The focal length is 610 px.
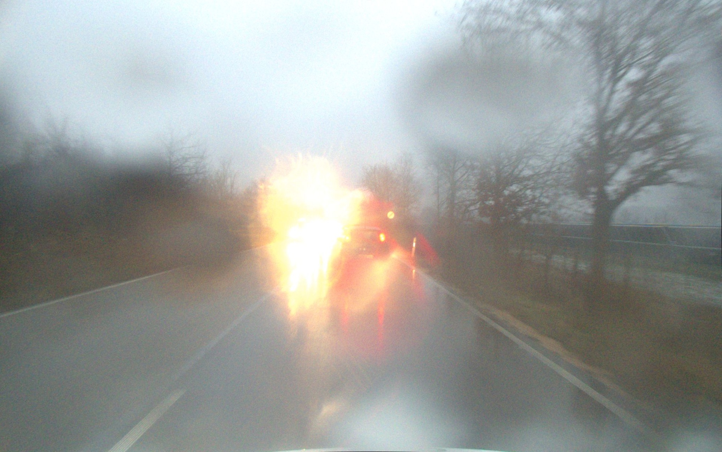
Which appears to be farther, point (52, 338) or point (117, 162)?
point (117, 162)

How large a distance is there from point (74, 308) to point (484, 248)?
25524 mm

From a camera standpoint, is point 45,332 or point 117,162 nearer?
point 45,332

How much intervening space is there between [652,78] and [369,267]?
31.5 ft

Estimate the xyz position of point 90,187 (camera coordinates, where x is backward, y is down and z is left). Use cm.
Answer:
(-2443, -135, 1114)

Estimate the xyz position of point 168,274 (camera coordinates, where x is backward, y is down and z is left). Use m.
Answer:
(-17.94, 1.47, 5.86)

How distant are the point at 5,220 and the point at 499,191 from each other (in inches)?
752

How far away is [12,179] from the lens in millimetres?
18672

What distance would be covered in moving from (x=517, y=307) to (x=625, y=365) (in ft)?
15.0

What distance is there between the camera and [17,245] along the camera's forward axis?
17.3 meters

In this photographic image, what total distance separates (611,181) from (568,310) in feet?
9.91

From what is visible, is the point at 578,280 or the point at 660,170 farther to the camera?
the point at 578,280

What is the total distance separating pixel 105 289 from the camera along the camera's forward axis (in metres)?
13.3

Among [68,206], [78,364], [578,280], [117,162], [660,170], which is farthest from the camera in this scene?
[117,162]

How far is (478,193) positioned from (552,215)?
8.88m

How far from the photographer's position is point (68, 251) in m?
19.5

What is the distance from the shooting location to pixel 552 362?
7.04 metres

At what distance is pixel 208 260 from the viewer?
23973 millimetres

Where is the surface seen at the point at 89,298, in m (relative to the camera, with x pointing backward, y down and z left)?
(-12.04, 1.44, 5.50)

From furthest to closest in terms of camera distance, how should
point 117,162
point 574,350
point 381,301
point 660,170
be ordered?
point 117,162, point 381,301, point 660,170, point 574,350

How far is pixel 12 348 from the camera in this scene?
720 centimetres

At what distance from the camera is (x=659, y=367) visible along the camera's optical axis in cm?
692

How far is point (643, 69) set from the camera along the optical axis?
15167mm
